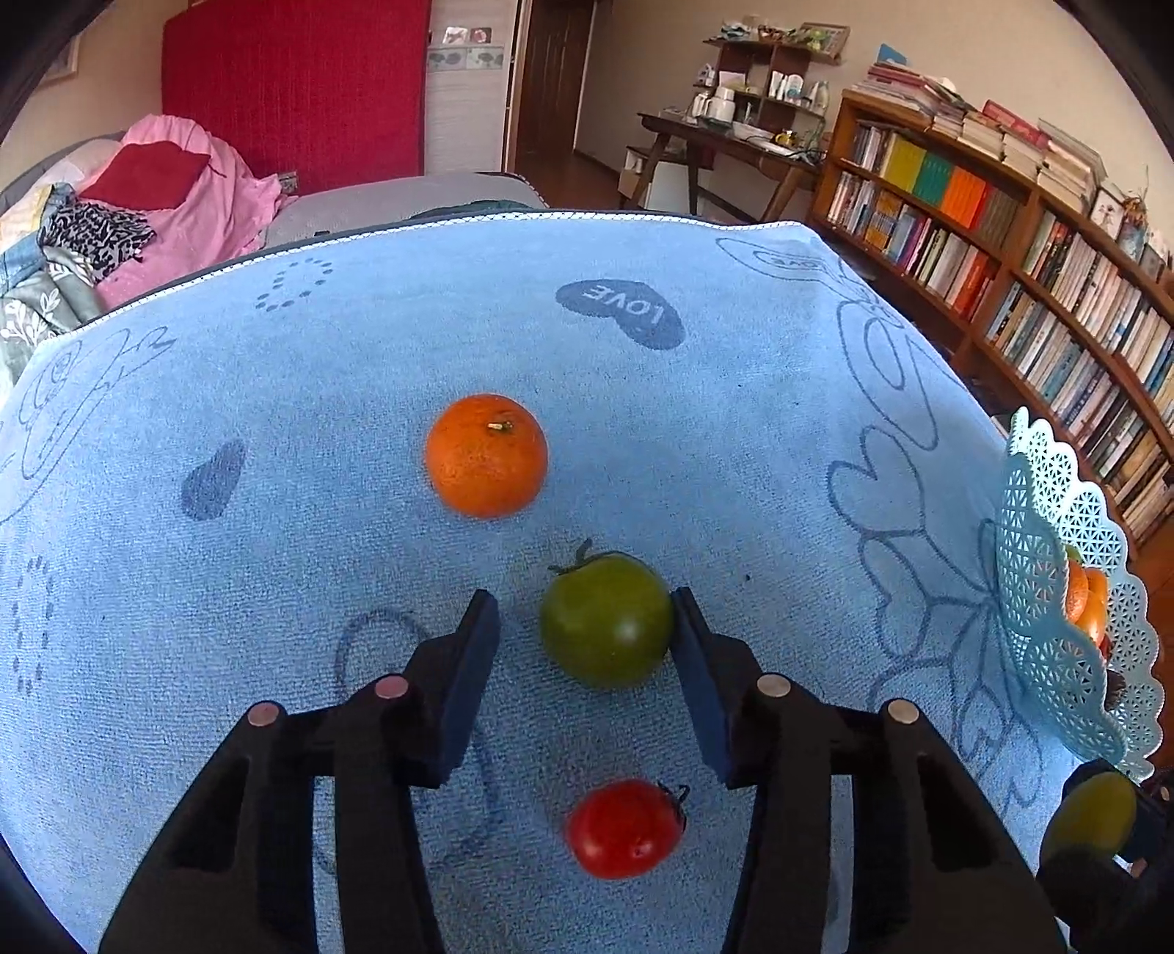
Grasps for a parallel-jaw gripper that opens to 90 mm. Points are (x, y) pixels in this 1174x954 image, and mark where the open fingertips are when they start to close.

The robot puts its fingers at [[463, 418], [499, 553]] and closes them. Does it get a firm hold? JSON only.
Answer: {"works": true}

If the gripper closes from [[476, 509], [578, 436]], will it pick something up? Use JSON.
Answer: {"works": false, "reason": "finger_hits_object"}

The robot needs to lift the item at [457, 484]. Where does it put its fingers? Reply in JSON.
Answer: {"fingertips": [[399, 484], [576, 470]]}

